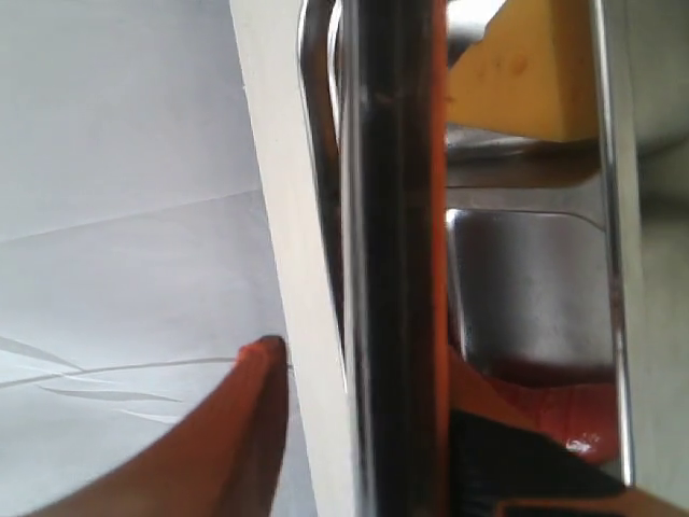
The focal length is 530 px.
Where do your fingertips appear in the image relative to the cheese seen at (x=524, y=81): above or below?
below
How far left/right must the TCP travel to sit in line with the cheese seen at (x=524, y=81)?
4.9 cm to the right
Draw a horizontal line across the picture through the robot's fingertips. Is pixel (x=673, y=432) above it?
no
